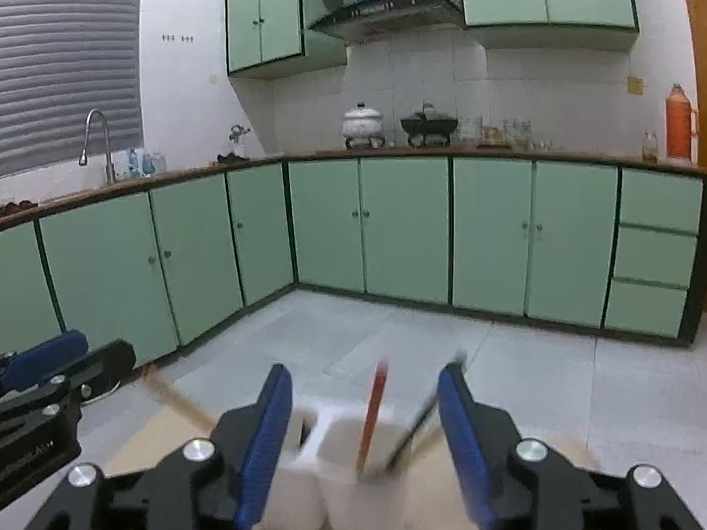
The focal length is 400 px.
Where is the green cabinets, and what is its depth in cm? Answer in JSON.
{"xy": [417, 234], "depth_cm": 187.9}
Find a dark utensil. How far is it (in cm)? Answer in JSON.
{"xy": [404, 444], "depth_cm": 25.6}
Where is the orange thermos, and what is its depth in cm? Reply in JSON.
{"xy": [680, 122], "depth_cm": 119.3}
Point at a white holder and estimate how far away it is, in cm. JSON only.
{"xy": [344, 477], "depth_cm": 26.6}
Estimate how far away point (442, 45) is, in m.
1.98
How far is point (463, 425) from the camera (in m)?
0.10
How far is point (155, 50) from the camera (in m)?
1.79
